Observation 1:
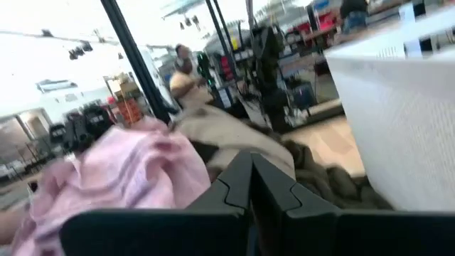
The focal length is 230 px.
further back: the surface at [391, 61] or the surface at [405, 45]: The surface at [405, 45]
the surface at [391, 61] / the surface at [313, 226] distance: 19 cm
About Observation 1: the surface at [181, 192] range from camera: 22 cm
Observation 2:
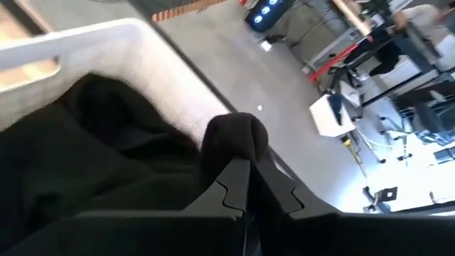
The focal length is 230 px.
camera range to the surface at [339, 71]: 304 cm
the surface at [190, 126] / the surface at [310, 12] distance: 288 cm
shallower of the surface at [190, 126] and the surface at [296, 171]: The surface at [190, 126]
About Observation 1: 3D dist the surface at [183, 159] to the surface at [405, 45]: 34 cm
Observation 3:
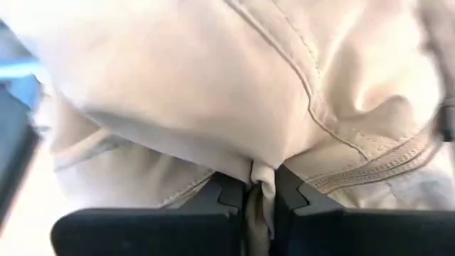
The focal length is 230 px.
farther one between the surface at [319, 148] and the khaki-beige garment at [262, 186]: The surface at [319, 148]
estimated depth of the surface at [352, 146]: 12 cm
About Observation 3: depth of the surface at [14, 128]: 18 cm
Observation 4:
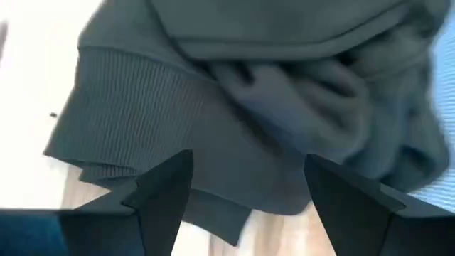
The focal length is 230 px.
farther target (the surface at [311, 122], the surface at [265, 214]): The surface at [265, 214]
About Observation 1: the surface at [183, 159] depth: 24 cm
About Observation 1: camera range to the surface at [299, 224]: 5 cm
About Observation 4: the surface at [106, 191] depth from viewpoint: 14 cm
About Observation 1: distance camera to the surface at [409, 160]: 21 cm
